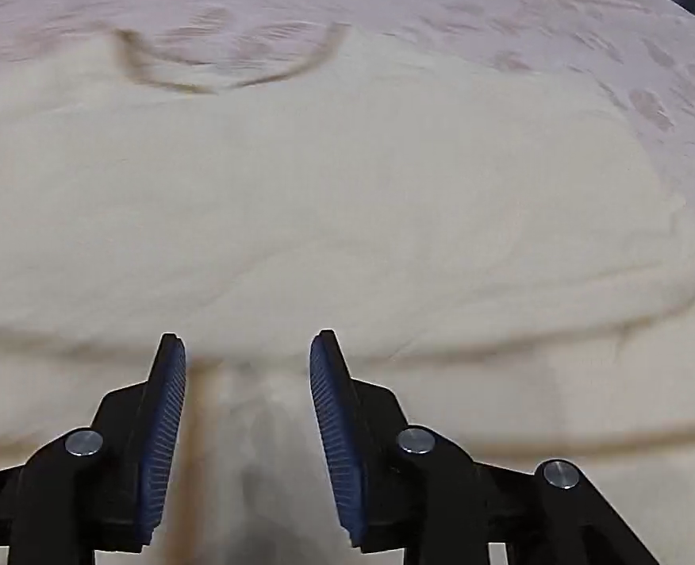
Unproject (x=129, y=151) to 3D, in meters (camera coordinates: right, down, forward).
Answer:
(-0.113, -0.069, 0.235)

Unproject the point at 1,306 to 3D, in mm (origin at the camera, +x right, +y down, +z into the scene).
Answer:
(-135, 13, 161)

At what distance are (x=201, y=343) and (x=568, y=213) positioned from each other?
17.6 centimetres

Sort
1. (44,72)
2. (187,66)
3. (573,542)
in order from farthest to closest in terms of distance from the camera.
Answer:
(187,66)
(44,72)
(573,542)

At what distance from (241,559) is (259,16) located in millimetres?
487

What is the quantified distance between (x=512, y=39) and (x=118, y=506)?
547mm

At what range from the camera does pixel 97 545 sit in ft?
0.198

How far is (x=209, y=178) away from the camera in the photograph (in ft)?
0.743

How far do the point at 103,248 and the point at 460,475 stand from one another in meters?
0.173

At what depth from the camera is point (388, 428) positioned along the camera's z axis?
0.087m

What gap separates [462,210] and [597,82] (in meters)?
0.330

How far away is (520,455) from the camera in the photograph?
144mm

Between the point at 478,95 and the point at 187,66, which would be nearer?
the point at 478,95

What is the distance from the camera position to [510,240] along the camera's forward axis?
8.18 inches

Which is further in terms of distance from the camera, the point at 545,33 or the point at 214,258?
the point at 545,33

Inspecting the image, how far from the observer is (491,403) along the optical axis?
6.19 inches

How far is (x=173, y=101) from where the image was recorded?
0.899 feet

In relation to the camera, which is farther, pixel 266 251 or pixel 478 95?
pixel 478 95

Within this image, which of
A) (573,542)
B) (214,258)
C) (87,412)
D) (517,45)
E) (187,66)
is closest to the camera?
(573,542)

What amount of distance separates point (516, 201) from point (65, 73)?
298 millimetres

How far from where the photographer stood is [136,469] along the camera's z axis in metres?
0.070

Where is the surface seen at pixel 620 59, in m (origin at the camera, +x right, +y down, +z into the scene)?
(0.350, -0.253, 0.494)

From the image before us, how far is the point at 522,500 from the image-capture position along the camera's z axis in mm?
73
